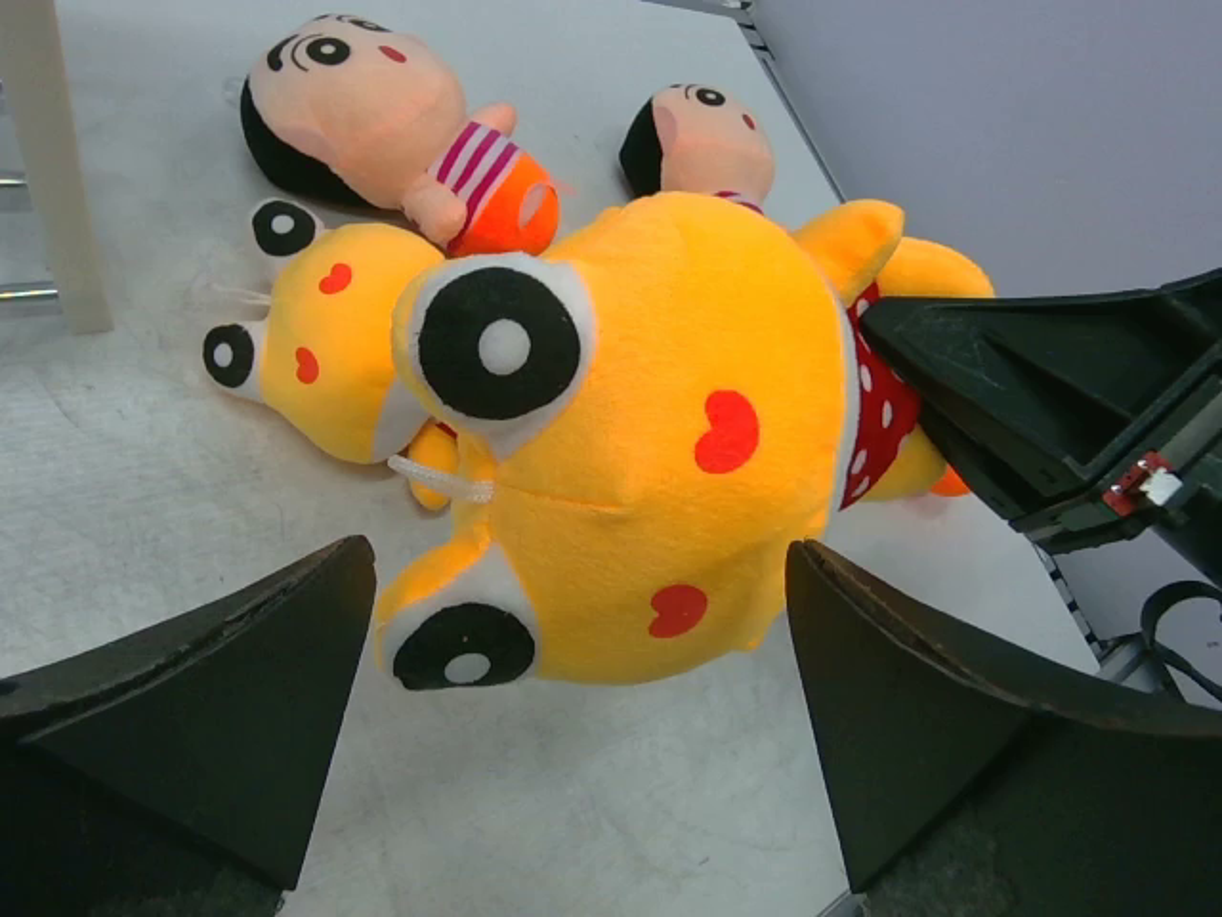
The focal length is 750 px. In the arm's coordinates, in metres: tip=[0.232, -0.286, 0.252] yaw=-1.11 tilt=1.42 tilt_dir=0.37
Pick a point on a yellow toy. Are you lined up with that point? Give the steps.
Yellow toy: pixel (312, 362)
Spot straight below the gripper: (579, 554)
Gap right in the picture ≈ -0.052 m
Gap up in the picture ≈ 0.140 m
Picture right, in the arm's axes = (cos(yaw), sin(yaw)) = (cos(-1.11), sin(-1.11)) = (0.445, -0.896)
Picture up, in the arm's axes = (-sin(yaw), cos(yaw)) = (0.896, 0.445)
Move = gap right × picture right + gap up × picture up = -0.052 × (0.445, -0.896) + 0.140 × (0.896, 0.445) = (0.102, 0.109) m
New position = tip + move = (0.232, -0.286) + (0.102, 0.109) = (0.334, -0.177) m
Length of the move = √(0.102² + 0.109²) = 0.149 m
Lined up (within 0.02 m)? 0.149 ≥ 0.02, so no
